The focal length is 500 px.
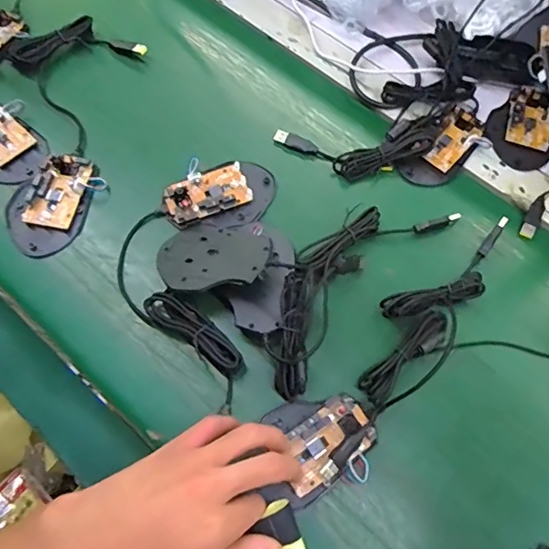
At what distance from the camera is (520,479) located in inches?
15.85

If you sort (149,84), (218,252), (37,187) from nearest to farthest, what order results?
(218,252) → (37,187) → (149,84)

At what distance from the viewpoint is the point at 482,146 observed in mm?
517

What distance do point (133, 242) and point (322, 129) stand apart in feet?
0.767

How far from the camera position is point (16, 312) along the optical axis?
461mm

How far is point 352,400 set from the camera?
1.335ft

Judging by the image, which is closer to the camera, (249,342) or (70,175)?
(249,342)

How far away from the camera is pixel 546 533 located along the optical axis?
1.247 ft

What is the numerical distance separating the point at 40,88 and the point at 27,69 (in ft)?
0.099

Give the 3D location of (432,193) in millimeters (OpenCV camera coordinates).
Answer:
(162, -83, 503)

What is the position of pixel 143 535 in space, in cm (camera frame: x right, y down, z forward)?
(-7.9, 15.6, 30.1)

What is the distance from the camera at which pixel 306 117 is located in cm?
54.0

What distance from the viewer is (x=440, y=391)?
1.435 feet

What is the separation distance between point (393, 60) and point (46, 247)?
1.421 feet

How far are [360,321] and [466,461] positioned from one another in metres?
0.147

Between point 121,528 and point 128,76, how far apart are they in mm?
465

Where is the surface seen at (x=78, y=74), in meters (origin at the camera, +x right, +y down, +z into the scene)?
(-0.222, -0.226, 0.559)

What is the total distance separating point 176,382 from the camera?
1.384 ft

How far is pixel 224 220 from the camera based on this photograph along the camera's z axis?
1.560 ft

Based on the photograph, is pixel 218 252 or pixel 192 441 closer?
pixel 192 441

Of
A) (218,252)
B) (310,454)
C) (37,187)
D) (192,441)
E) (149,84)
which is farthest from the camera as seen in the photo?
(149,84)

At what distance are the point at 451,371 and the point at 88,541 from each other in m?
0.310

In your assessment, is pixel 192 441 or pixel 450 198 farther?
pixel 450 198
